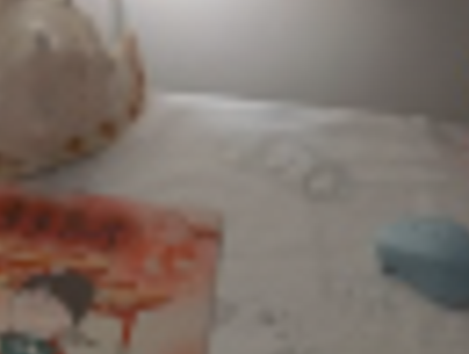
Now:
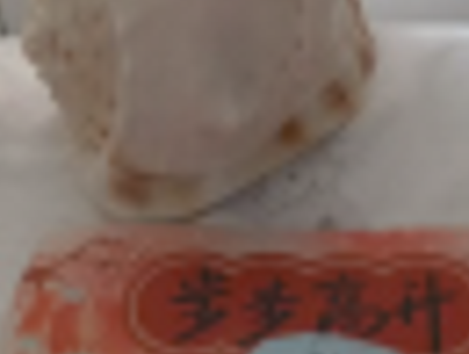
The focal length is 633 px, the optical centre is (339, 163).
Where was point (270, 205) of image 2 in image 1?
[56, 180]
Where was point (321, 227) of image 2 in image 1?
[75, 191]
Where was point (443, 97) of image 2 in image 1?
[169, 137]
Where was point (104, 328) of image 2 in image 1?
out of view
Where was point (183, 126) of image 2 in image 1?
[18, 132]
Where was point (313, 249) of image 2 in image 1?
[69, 201]
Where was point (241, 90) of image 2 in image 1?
[46, 118]
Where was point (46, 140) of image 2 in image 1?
out of view
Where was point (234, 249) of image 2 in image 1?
[33, 196]
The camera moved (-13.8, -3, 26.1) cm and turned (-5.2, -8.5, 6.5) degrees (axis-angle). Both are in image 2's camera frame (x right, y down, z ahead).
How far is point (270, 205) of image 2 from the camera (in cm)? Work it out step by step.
Match in image 1: (56, 180)
Lens distortion: too large to triangulate
Depth ~ 28.7 cm
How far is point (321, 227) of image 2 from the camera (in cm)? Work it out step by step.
Match in image 1: (75, 191)
Lens distortion: too large to triangulate
Depth ~ 27.6 cm
